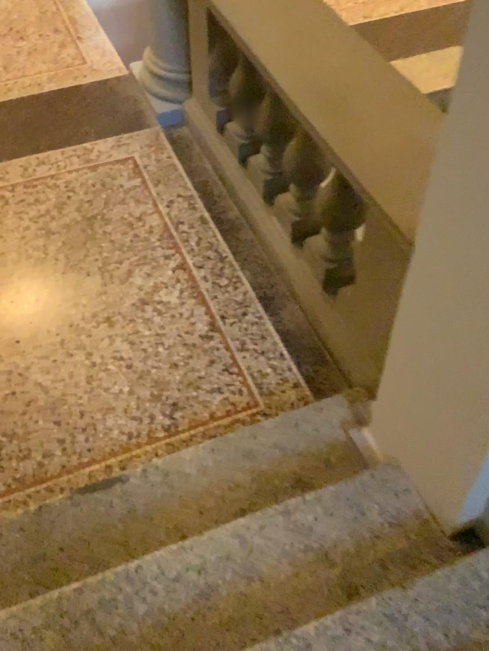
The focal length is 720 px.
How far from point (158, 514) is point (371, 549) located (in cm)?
59

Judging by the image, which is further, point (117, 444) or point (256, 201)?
point (256, 201)

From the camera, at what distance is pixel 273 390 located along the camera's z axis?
2500 millimetres

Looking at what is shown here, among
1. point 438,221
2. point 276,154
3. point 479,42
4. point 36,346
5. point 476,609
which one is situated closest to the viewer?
point 479,42

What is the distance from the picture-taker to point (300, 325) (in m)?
2.69

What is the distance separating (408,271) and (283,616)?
2.74 ft

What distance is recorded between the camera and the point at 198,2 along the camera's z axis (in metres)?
3.00

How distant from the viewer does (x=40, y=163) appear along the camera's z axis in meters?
3.37

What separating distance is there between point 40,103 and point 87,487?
233cm

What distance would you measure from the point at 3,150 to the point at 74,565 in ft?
7.31

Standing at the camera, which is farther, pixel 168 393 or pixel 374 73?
pixel 168 393

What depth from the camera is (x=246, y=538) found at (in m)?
1.83

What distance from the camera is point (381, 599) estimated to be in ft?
5.31

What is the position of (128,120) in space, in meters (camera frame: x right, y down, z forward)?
(-0.59, -1.04, 3.57)

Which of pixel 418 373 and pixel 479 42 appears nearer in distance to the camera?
pixel 479 42

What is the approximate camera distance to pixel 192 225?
3079mm

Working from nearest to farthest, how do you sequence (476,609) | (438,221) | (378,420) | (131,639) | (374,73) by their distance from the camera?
1. (438,221)
2. (476,609)
3. (131,639)
4. (378,420)
5. (374,73)

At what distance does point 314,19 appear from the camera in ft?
8.01

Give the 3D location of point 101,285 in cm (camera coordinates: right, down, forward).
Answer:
(-57, -16, 285)

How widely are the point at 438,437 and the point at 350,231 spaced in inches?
36.6

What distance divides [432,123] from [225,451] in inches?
44.7

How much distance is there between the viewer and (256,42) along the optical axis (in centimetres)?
233

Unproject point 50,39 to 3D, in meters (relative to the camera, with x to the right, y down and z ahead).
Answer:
(-1.17, -1.73, 4.22)
